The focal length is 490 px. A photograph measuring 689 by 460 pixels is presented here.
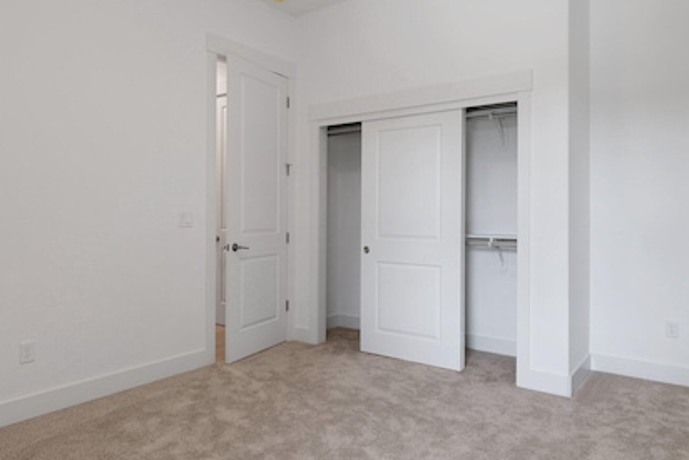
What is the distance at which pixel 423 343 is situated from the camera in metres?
3.93

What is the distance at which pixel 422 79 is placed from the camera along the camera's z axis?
3809mm

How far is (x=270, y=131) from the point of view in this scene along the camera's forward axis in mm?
4350

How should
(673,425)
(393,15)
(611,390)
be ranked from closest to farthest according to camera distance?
1. (673,425)
2. (611,390)
3. (393,15)

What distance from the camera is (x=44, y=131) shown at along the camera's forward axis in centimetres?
296

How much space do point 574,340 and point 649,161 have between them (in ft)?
4.62

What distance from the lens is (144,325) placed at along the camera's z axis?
11.5ft

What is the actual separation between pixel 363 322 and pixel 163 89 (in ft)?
8.03

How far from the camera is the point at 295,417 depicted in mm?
2910

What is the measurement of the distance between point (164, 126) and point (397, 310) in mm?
2313

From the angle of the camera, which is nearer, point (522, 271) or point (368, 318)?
point (522, 271)

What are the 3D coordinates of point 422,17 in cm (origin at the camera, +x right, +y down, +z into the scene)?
(62, -169, 379)

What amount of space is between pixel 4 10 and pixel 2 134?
0.70m

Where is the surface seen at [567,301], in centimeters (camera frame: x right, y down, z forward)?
(148, 47, 321)

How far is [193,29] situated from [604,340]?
3.94m

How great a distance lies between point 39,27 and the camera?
2.91 metres

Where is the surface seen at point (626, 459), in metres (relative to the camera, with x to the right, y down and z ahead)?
(1.37, 1.11, 2.38)

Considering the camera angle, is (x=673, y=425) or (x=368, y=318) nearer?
(x=673, y=425)

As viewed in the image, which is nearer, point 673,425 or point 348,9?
point 673,425

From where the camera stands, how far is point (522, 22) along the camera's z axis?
3328mm

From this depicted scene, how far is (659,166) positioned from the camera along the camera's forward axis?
3431mm

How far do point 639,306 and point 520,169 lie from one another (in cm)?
136

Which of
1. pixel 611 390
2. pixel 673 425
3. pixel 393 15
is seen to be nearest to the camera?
pixel 673 425
